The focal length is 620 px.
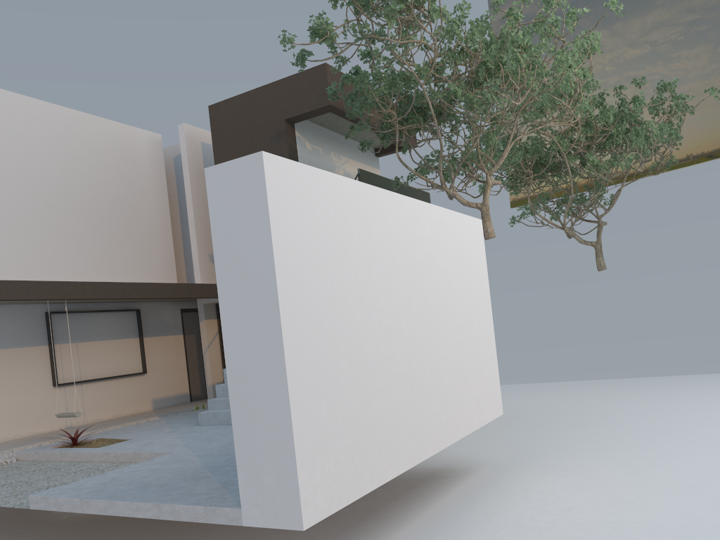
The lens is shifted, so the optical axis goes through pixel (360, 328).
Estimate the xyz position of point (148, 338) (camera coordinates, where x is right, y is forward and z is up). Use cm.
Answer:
(-427, 1253, -20)

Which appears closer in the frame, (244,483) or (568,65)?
(244,483)

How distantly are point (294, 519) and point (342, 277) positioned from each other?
172cm

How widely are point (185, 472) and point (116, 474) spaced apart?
0.76 meters

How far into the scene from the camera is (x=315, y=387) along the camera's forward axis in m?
4.08

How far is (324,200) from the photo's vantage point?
4.41 m

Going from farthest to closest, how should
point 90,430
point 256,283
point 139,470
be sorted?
point 90,430
point 139,470
point 256,283

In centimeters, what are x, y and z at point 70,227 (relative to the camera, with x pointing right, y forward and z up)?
(-524, 1124, 183)

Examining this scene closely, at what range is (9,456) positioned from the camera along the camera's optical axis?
827 centimetres

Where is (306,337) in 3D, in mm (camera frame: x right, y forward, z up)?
(-347, 4055, -60)

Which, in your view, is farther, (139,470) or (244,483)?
(139,470)

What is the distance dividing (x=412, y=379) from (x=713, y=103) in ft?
54.1

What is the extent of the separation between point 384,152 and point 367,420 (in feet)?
34.6

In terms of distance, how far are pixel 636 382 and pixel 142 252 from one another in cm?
1102

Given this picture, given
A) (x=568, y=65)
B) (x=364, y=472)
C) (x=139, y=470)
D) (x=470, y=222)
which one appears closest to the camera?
(x=364, y=472)

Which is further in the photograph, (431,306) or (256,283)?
(431,306)

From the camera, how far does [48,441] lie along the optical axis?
933 centimetres

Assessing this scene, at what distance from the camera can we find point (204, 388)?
1381 centimetres

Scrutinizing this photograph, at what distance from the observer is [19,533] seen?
6915mm

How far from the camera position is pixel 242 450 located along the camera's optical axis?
404 cm

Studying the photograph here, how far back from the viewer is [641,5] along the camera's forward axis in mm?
18430

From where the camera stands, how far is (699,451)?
7248mm

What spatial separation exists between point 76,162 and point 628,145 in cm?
1104
